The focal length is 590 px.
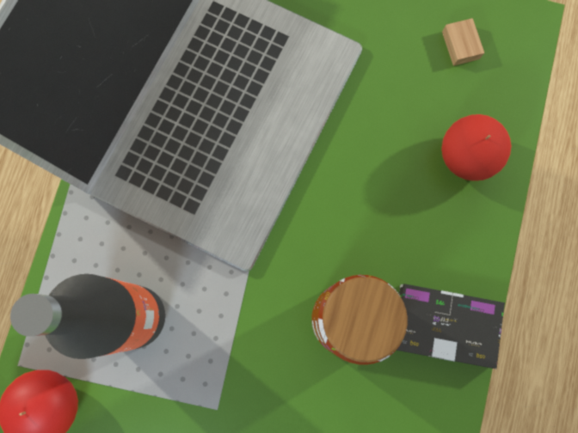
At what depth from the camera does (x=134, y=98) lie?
0.74m

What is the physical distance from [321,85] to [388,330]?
1.112 ft

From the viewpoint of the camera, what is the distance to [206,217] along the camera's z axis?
72.6 cm

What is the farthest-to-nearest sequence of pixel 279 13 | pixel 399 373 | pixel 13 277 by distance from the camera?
pixel 13 277 > pixel 279 13 > pixel 399 373

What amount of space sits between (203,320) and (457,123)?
1.272ft

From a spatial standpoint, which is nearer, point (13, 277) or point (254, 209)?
point (254, 209)

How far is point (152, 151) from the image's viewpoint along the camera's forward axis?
73.8cm

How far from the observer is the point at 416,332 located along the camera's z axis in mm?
694

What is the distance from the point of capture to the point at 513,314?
1.44 meters

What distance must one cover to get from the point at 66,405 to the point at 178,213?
0.25 meters

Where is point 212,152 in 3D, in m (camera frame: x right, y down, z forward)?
(-0.095, -0.080, 0.741)

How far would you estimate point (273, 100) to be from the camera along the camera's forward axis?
2.473 ft

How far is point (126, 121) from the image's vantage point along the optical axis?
740mm

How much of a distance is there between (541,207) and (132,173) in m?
1.12

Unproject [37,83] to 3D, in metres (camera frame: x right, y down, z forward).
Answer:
(-0.268, -0.142, 0.631)

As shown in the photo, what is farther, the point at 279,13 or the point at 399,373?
the point at 279,13

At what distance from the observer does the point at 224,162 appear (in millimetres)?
739
